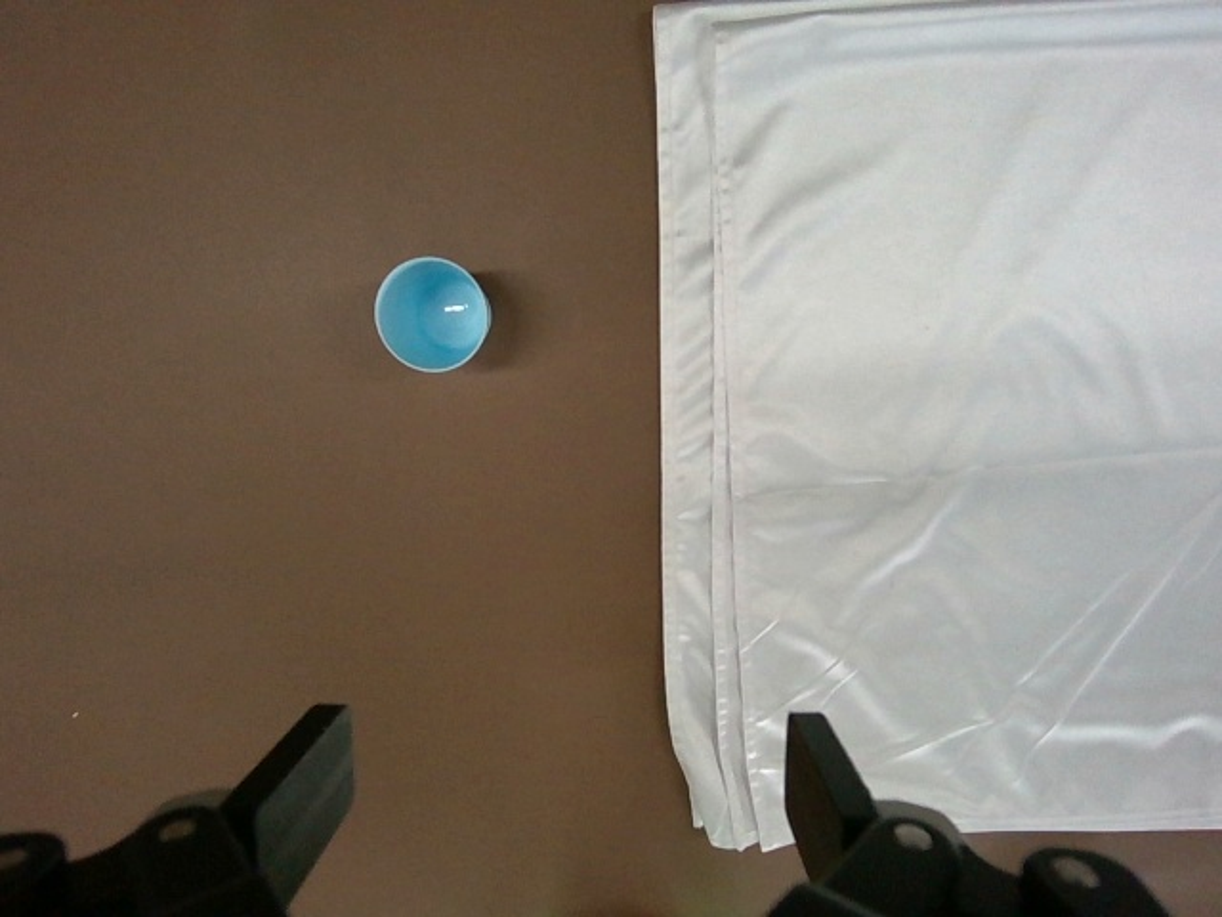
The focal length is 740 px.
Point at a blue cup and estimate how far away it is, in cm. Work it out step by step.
Pixel: (430, 306)
Edges: (379, 289), (482, 340)
Apparent size = √((482 − 379)² + (340 − 289)²) = 115 px
Physical size ≈ 8.9 cm
Depth = focal length × physical size ÷ apparent size = 740 × 8.9 ÷ 115 = 57.3 cm
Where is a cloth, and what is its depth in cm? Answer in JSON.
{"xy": [944, 218], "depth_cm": 56.9}
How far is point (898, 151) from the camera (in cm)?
56.0
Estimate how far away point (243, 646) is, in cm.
63.4
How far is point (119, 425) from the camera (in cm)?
59.5
